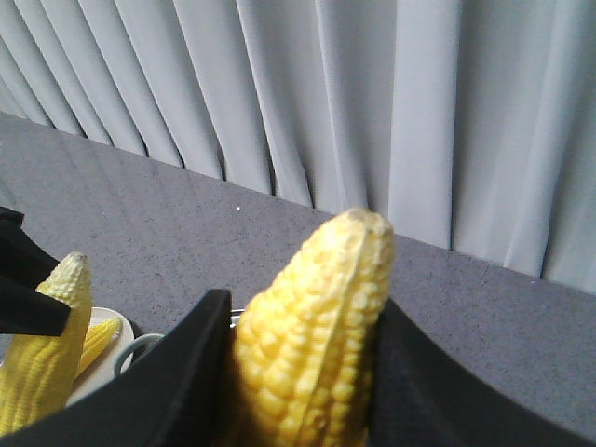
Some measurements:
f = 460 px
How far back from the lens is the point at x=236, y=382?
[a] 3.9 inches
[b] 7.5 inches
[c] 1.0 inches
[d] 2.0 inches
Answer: a
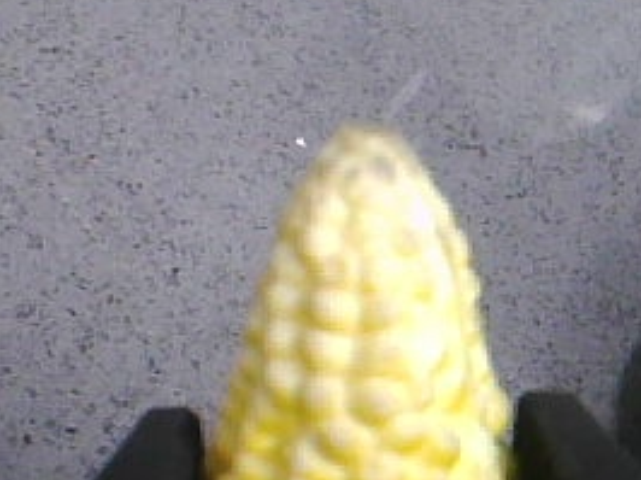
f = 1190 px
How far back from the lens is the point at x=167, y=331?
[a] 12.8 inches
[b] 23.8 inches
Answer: a
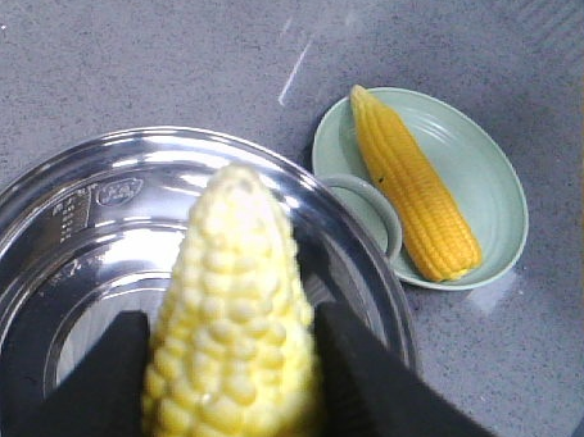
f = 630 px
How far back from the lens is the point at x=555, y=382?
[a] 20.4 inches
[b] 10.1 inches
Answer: a
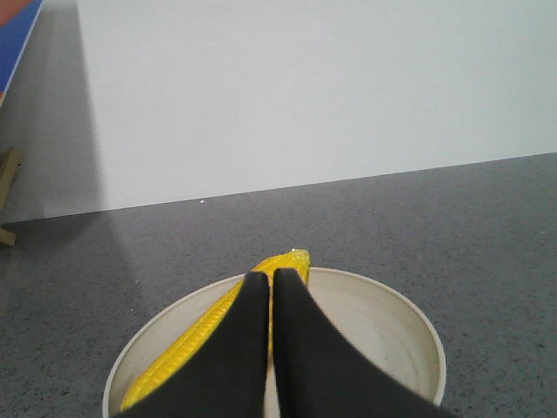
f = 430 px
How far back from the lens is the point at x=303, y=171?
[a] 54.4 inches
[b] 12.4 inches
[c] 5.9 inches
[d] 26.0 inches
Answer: d
